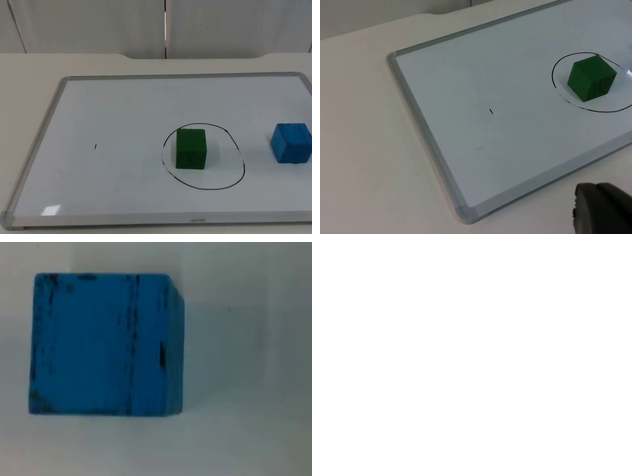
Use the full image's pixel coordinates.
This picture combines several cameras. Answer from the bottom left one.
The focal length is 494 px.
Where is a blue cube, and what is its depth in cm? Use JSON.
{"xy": [105, 344], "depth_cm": 17.5}
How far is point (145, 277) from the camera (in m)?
0.176
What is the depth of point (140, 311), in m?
0.175
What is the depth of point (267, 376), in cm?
22.1
